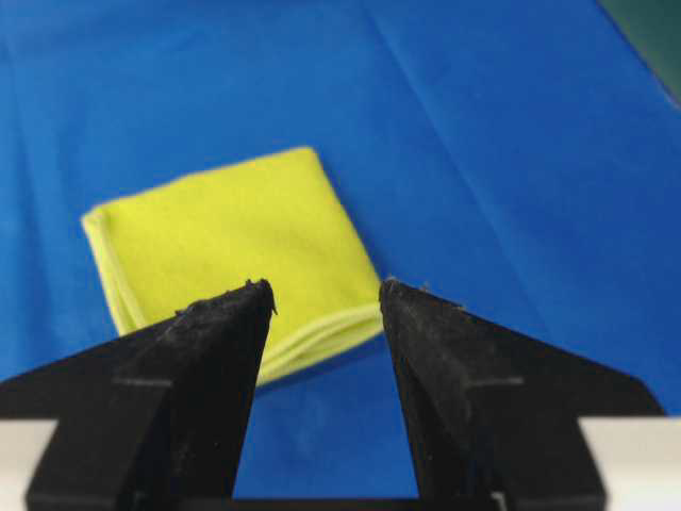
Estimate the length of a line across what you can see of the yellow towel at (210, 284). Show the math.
Actual size ≈ 15.1 cm
Edges: (112, 317), (357, 235)
Size in the image = √((357 − 112)² + (317 − 235)²) = 258 px
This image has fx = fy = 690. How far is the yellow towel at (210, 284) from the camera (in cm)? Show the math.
Distance = focal length × actual size ÷ size in the image = 690 × 15.1 ÷ 258 = 40.4 cm
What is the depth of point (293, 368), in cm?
38.2
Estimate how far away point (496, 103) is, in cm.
49.9
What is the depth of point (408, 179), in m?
0.461
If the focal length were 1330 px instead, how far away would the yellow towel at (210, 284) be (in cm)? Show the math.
Distance = focal length × actual size ÷ size in the image = 1330 × 15.1 ÷ 258 = 77.8 cm
